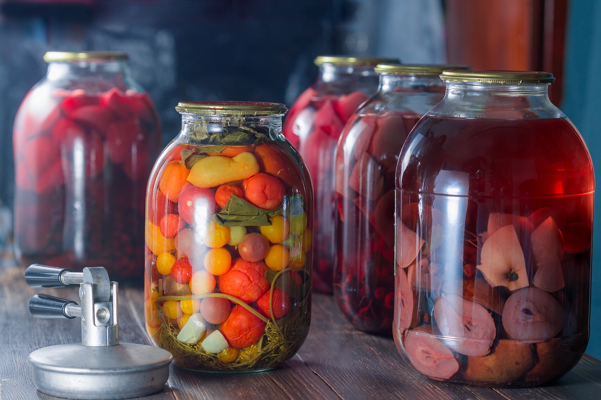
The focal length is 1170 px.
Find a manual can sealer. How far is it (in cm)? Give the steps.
Position in the image: (96, 344)
Endpoints: (32, 264), (133, 396)
Span in the image = √((133 - 32)² + (396 - 264)²) = 166 px
Real span ≈ 12.6 cm
Depth = focal length × real span / span in the image = 1170 × 12.6 / 166 = 88.8 cm
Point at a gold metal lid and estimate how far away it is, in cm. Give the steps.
Position in the image: (498, 77)
Endpoints: (440, 74), (555, 79)
Span in the image = √((555 - 440)² + (79 - 74)²) = 115 px
Real span ≈ 8.7 cm
Depth = focal length × real span / span in the image = 1170 × 8.7 / 115 = 88.5 cm
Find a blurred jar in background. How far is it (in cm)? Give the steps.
Position in the image: (377, 191)
Endpoints: (353, 323), (398, 66)
Span in the image = √((398 - 353)² + (323 - 66)²) = 261 px
Real span ≈ 23.4 cm
Depth = focal length × real span / span in the image = 1170 × 23.4 / 261 = 104.9 cm
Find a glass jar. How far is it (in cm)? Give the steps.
Position in the image: (495, 234)
Endpoints: (489, 385), (497, 73)
Span in the image = √((497 - 489)² + (385 - 73)²) = 312 px
Real span ≈ 24.0 cm
Depth = focal length × real span / span in the image = 1170 × 24.0 / 312 = 90.0 cm
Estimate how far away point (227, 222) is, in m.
0.902
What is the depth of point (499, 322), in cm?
88.9
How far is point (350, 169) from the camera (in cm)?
106.3
